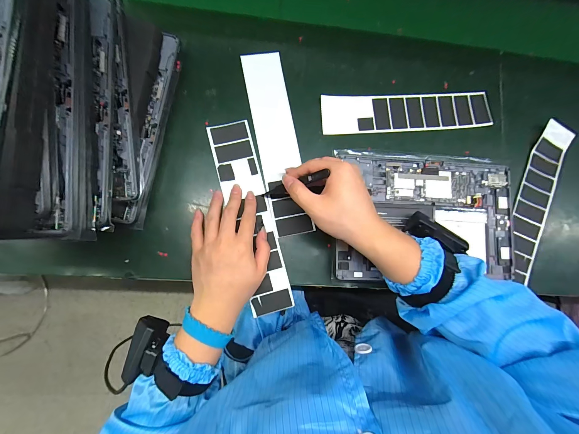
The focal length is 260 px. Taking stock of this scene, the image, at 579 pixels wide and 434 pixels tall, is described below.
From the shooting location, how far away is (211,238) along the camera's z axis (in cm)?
31.3

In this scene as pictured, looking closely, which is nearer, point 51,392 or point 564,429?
point 564,429

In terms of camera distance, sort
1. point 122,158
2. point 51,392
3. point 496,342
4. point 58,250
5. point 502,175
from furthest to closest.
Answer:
point 51,392 > point 502,175 > point 58,250 > point 122,158 > point 496,342

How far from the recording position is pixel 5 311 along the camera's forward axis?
932 millimetres

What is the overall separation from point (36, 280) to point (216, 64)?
112.1 centimetres

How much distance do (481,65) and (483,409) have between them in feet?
1.522

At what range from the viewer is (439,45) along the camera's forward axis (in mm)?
403

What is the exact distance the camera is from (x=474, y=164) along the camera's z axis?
0.367 metres

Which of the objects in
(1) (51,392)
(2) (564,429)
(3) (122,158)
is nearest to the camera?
(2) (564,429)

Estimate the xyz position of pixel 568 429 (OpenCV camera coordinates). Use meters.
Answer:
(0.200, 0.153, 0.185)

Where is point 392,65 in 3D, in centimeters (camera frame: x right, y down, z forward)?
(15.9, -23.3, 39.6)

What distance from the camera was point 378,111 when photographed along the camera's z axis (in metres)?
0.388

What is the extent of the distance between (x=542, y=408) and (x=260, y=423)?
22.1 cm

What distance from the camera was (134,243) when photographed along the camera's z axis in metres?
0.338

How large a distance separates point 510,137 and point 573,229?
173mm

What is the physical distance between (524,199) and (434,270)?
0.313 m

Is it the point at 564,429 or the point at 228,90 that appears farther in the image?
the point at 228,90

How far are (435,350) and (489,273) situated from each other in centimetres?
16.4

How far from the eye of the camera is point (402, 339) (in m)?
0.384

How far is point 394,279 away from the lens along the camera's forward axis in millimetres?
291

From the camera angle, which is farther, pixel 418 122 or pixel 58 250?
pixel 418 122

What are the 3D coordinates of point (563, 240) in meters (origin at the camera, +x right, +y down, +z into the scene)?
(0.424, 0.037, 0.397)

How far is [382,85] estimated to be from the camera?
0.397 metres
